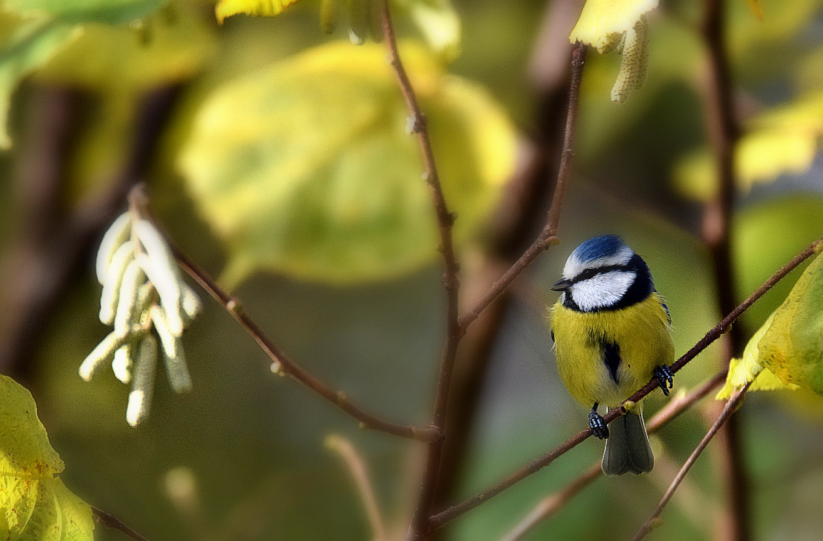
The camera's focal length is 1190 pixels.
the green leaf seen at [341, 165] width across = 12.2 cm.
sensor-to-green leaf seen at [341, 165] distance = 60.8 cm.
the blue tit breadth = 5.1 cm.
